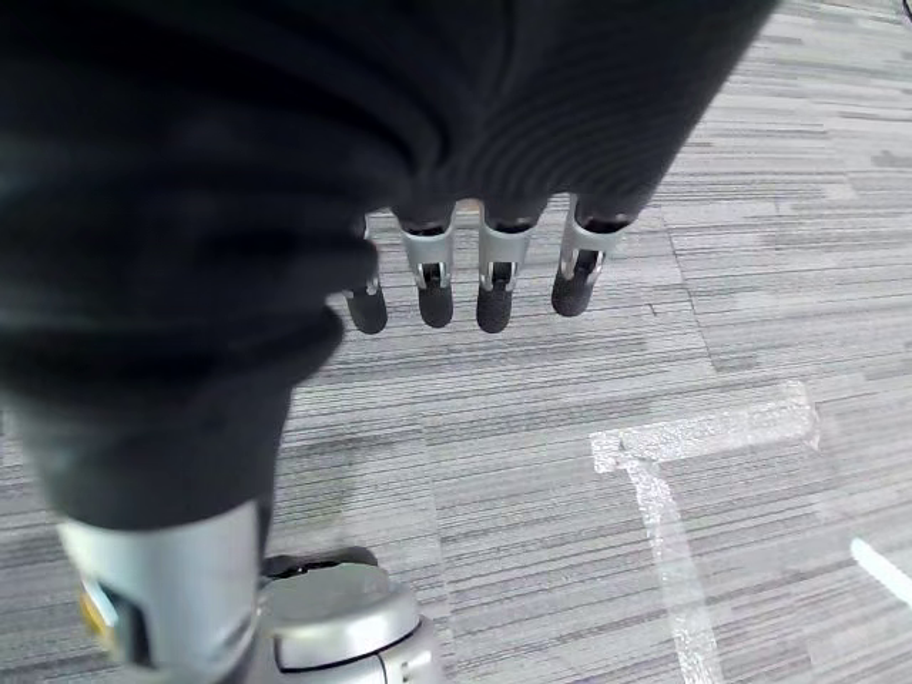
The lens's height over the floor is 0.588 m.
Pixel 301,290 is 0.527 m above the floor.
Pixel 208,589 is 0.434 m above the floor.
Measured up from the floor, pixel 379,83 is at 0.546 m.
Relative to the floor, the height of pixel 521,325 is 0.000 m.
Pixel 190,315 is 0.530 m above the floor.
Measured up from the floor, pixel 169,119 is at 0.547 m.
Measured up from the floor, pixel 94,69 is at 0.550 m.
